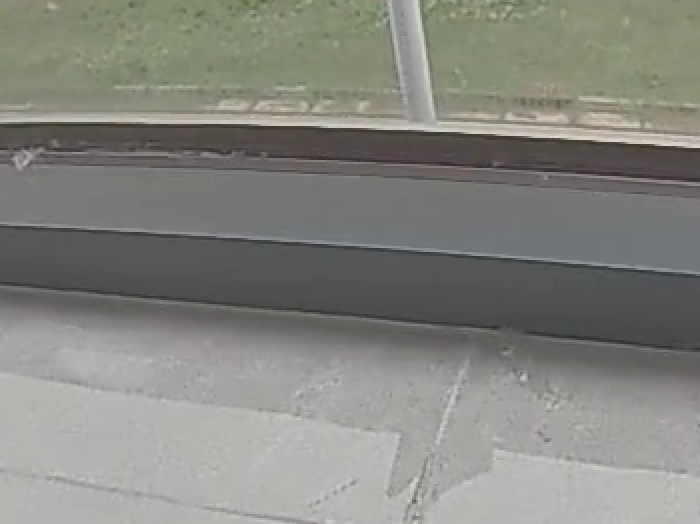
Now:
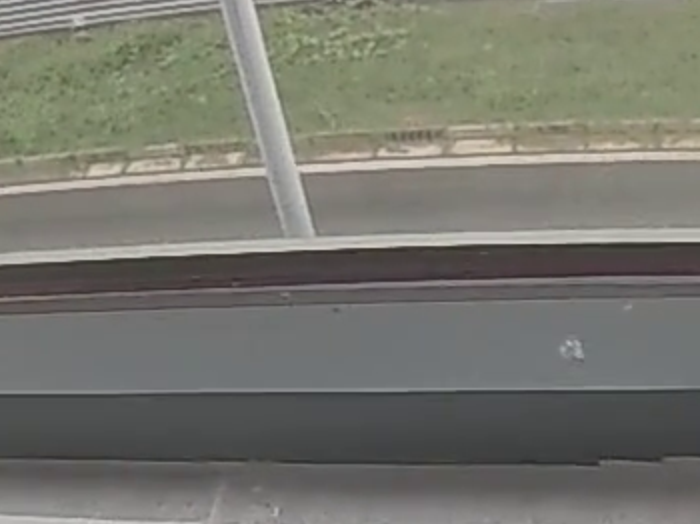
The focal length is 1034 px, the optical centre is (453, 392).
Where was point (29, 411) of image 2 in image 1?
[286, 260]
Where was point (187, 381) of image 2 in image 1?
[452, 244]
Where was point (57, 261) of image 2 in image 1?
[318, 127]
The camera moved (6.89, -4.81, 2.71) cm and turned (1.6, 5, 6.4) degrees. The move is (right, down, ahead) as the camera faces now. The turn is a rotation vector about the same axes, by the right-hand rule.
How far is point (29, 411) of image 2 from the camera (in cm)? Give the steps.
In image 1: (286, 260)
Lens distortion: too large to triangulate
Depth by eye ≈ 46.9 cm
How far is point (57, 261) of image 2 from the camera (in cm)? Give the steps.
In image 1: (318, 127)
Lens distortion: too large to triangulate
Depth by eye ≈ 50.8 cm
